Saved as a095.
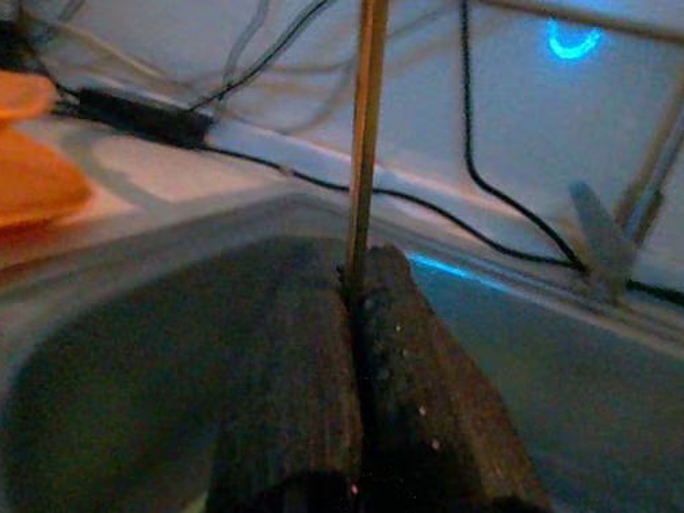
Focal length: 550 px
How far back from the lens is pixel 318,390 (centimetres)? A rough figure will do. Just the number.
6
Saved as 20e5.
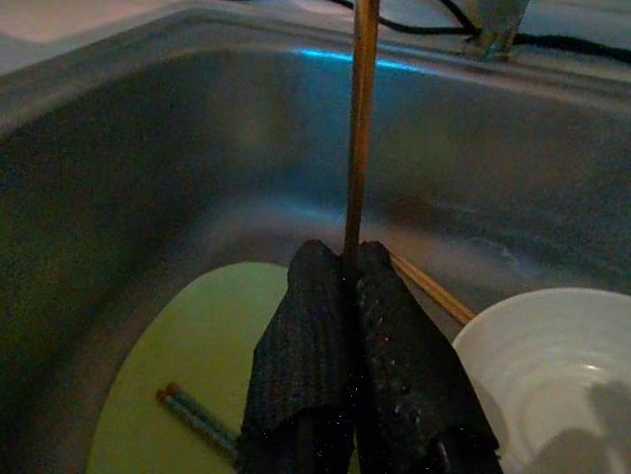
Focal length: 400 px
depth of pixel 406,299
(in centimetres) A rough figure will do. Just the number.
7
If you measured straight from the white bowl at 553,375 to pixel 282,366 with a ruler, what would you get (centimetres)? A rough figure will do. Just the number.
27
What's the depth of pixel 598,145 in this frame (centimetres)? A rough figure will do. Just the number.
29
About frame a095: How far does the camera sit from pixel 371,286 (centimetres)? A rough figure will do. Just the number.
8
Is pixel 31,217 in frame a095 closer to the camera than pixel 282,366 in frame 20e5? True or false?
false
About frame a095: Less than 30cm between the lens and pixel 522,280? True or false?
false
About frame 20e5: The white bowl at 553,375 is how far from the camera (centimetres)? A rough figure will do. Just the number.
26
